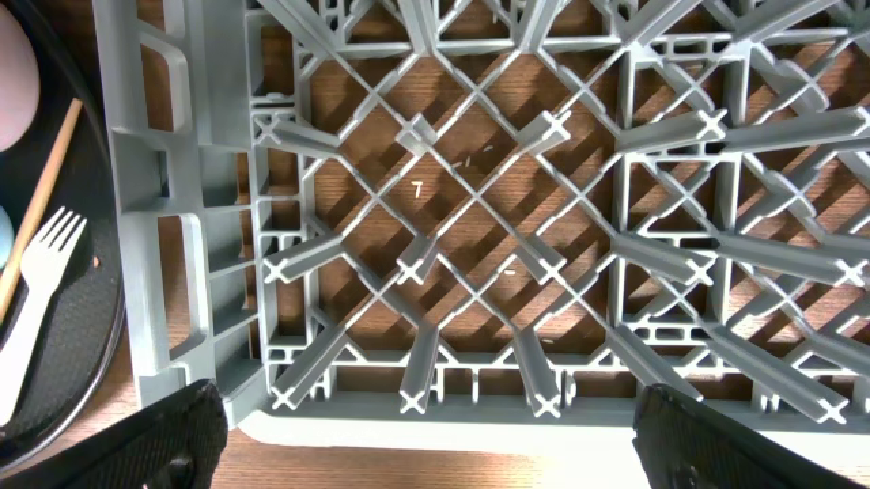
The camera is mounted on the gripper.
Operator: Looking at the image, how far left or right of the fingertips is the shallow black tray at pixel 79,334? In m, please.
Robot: 0.230 m to the left.
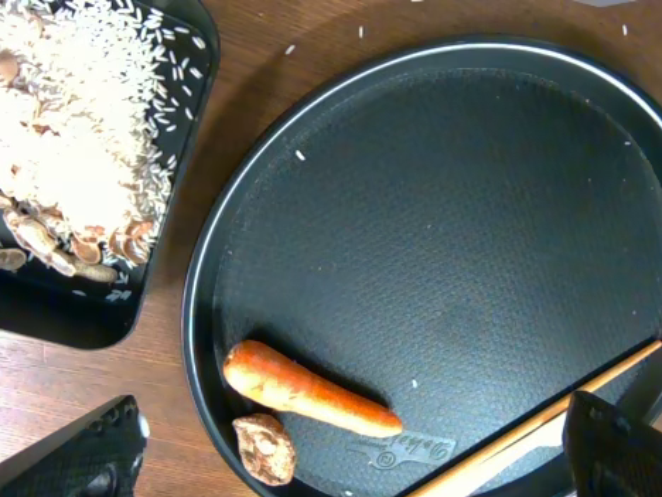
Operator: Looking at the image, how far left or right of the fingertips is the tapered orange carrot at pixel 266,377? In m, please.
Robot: 0.054 m to the left.
